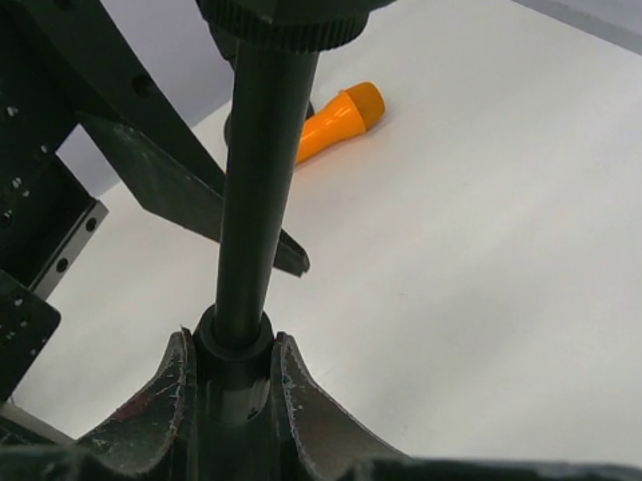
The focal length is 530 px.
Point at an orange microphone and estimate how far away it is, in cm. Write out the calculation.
Position in the image: (357, 108)
Edge pixels: (328, 105), (344, 140)
Apparent span = √((344 − 328)² + (140 − 105)²) = 38 px
Actual span ≈ 4.0 cm
Depth = focal length × actual span / apparent span = 530 × 4.0 / 38 = 55.8 cm
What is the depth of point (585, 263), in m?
0.407
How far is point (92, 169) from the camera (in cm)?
71.4
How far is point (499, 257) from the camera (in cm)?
43.6
